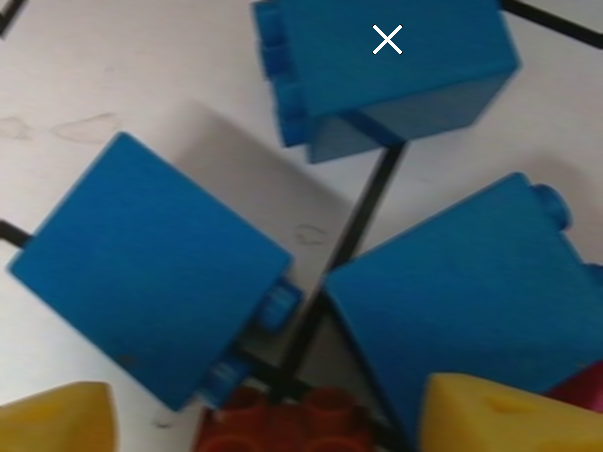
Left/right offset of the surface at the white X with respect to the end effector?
0.9 in to the right
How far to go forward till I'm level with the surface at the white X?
1.7 in
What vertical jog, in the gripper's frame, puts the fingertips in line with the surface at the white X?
1.8 in up
